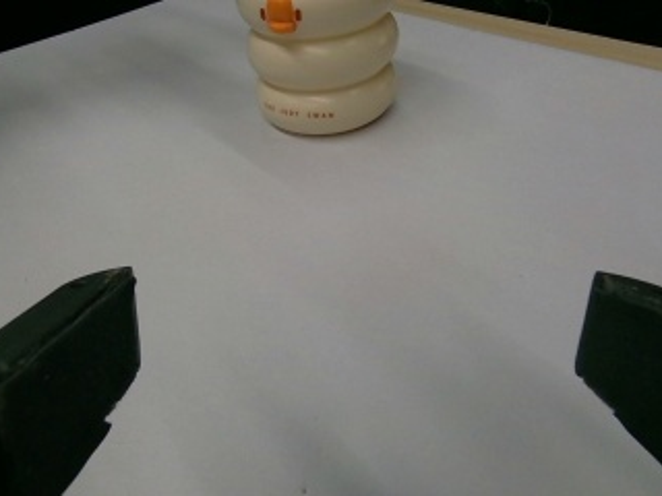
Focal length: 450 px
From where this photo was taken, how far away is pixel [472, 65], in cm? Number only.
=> 36.9
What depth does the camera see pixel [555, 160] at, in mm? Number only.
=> 269
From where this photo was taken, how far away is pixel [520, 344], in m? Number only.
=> 0.183
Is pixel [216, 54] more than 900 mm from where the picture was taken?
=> no
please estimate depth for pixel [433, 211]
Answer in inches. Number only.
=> 9.7
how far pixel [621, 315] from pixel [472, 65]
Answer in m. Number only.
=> 0.343
